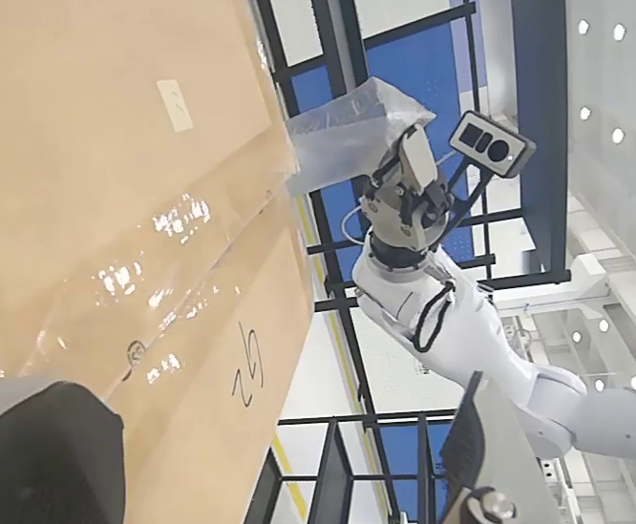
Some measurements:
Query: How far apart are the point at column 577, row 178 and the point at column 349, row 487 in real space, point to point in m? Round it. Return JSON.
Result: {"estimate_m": 5.4}
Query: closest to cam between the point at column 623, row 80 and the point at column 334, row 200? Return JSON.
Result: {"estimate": "point at column 334, row 200"}
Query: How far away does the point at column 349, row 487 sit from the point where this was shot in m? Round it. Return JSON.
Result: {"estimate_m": 1.8}
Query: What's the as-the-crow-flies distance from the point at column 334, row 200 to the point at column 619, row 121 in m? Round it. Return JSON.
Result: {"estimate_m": 4.0}
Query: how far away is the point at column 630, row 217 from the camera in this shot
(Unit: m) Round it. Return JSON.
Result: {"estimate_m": 5.6}
